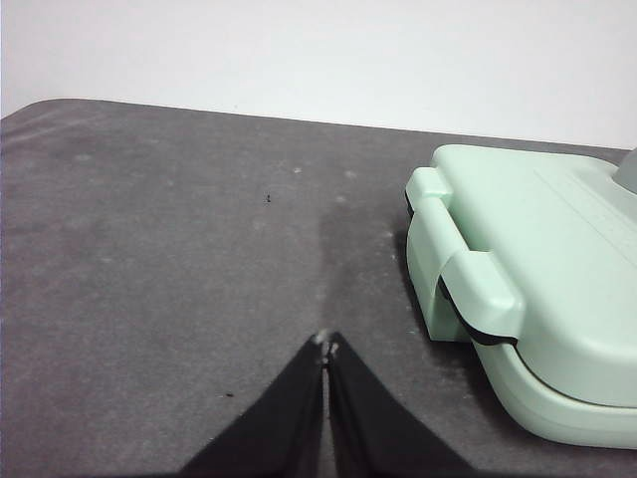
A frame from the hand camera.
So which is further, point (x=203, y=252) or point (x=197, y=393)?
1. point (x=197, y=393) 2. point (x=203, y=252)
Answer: 2
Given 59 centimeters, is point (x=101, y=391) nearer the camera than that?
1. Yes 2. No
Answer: 1
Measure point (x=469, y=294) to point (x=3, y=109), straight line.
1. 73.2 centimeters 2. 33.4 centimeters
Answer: 1
